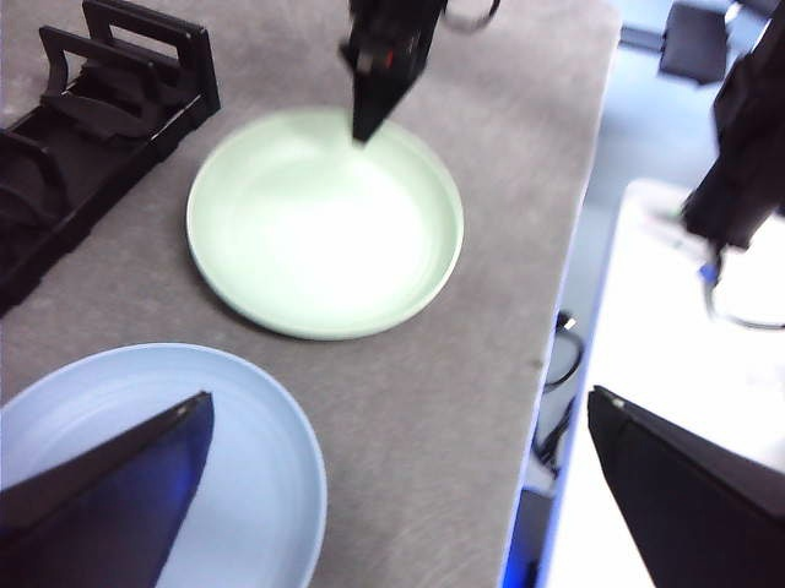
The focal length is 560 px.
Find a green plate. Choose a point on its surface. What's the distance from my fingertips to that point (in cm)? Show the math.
Where the fingertips would meet: at (406, 428), depth ≈ 12.3 cm
Green plate: at (328, 238), depth ≈ 44.7 cm
Ahead = object depth - fingertip depth = 44.7 - 12.3 = 32.4 cm
Right of the fingertips ≈ -6.0 cm
Down from the fingertips ≈ -7.5 cm
Distance = √(ahead² + right² + down²) = √(32.4² + (-6.0)² + (-7.5)²) = 33.8 cm
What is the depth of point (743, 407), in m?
0.398
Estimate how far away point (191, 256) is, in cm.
42.5
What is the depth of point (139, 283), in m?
0.405
